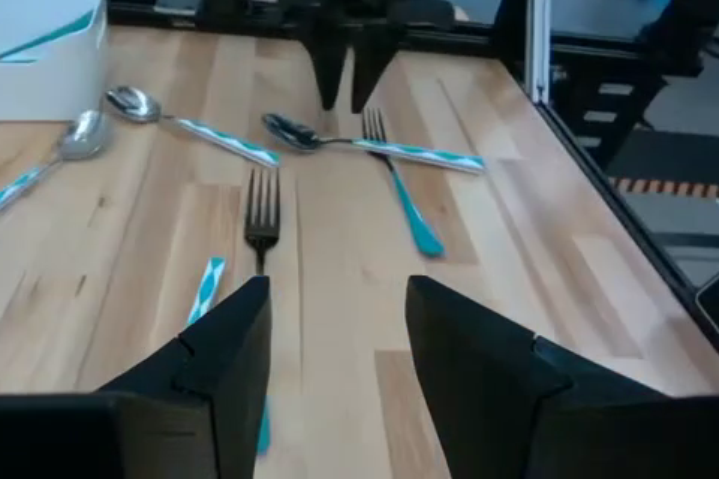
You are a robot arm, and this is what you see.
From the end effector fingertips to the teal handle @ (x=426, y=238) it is 266 millimetres.
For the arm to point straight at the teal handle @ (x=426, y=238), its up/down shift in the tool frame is 85 millimetres down.
